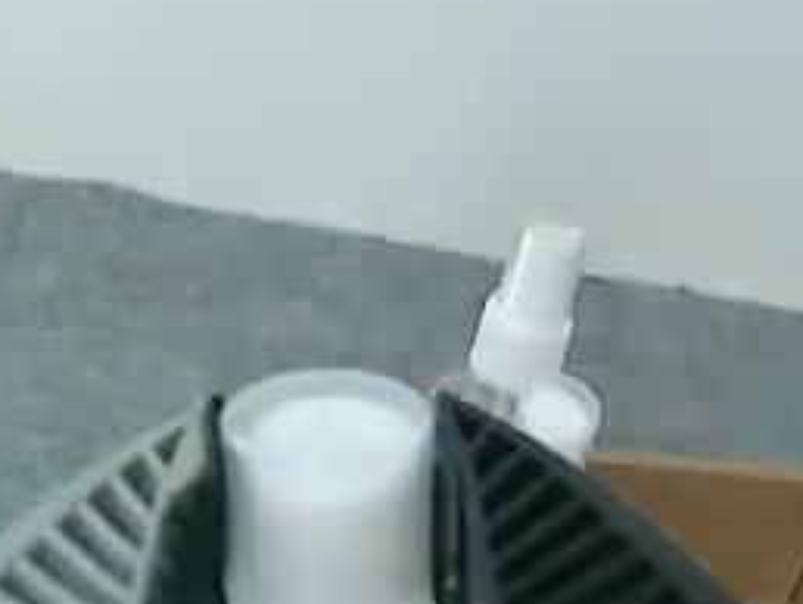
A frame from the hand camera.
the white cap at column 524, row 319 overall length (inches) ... 1.7
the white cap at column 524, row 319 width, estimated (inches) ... 0.8
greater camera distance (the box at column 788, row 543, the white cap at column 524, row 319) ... box
